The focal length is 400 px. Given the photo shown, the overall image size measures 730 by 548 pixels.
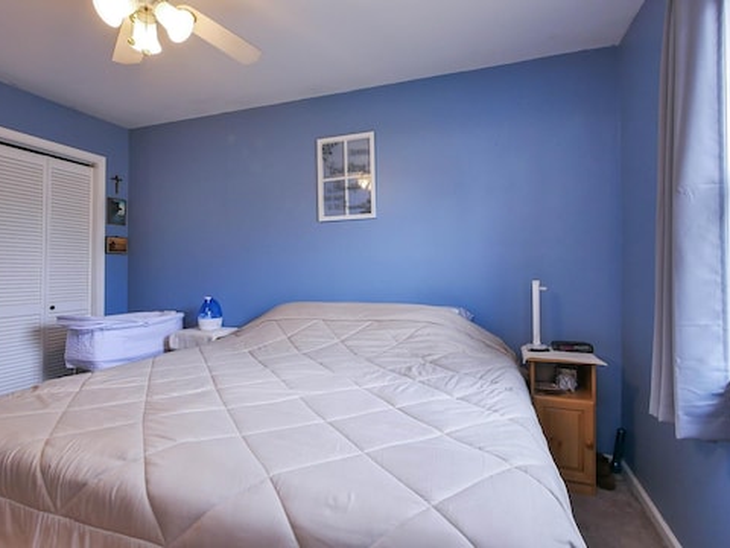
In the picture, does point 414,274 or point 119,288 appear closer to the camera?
point 414,274

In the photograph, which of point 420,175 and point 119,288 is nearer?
point 420,175

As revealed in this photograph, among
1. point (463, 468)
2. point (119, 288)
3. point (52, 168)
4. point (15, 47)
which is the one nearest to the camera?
point (463, 468)

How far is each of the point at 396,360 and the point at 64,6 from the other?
7.72 ft

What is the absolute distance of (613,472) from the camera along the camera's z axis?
2198mm

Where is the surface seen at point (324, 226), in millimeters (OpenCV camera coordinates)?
(-300, -347, 2872)

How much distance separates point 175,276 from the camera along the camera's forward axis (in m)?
3.30

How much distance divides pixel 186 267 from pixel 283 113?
149 cm

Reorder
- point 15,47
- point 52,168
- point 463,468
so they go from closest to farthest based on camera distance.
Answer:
point 463,468, point 15,47, point 52,168

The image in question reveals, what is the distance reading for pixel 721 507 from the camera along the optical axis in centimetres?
130

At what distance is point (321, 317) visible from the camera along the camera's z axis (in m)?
2.44

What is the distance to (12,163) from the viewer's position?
2.65 metres

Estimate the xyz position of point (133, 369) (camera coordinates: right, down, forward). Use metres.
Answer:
(-1.05, 0.43, 1.74)

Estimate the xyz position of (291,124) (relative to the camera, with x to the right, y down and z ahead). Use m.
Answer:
(-0.56, -1.13, 2.97)

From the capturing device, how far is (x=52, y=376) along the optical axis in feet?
9.51

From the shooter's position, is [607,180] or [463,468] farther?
[607,180]

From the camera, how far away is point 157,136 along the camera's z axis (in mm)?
3377

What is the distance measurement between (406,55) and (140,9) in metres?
1.44

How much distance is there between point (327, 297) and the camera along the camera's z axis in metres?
2.85

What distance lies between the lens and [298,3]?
188 centimetres

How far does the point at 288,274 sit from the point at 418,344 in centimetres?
128

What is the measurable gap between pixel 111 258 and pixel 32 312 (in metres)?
0.74

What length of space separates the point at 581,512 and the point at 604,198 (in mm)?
1637
